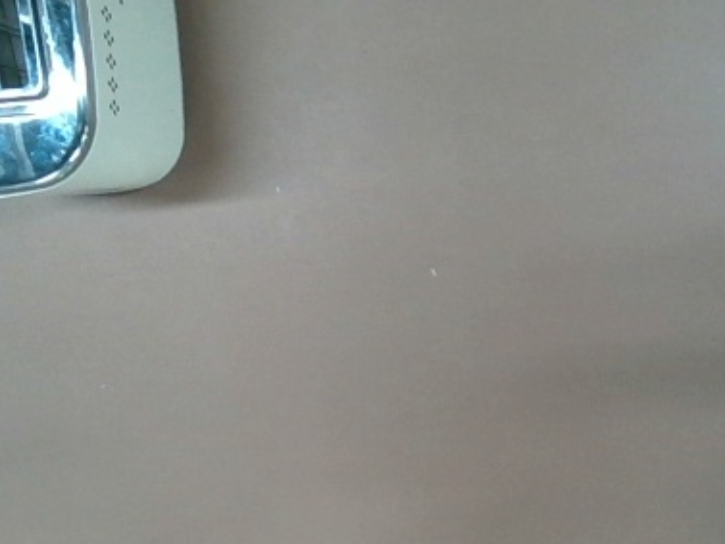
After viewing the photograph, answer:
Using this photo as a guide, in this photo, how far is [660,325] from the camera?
58.0cm

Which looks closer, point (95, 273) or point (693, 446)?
point (693, 446)

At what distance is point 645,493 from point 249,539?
34.3cm

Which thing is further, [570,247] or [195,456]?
[195,456]

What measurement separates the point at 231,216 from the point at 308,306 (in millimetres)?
94

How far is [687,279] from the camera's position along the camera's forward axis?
0.57 metres

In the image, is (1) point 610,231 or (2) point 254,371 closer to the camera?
(1) point 610,231

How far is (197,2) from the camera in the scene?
59.4 centimetres

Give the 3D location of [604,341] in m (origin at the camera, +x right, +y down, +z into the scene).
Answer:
(0.195, 0.056, 0.587)

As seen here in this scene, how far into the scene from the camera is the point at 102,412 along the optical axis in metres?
0.64

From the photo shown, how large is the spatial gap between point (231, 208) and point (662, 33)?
1.162ft

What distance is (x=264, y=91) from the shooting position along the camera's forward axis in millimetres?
596

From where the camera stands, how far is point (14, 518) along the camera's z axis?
0.66m

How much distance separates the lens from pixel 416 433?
0.61m

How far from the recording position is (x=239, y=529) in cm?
64.0

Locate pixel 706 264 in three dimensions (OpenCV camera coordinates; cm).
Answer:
(27.0, -0.6, 57.1)

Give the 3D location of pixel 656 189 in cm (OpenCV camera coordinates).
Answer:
(22.7, -6.3, 57.0)

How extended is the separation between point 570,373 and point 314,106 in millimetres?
293

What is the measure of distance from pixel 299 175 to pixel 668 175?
286mm

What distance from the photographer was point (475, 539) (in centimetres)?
61.7

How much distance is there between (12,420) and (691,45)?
0.63 meters
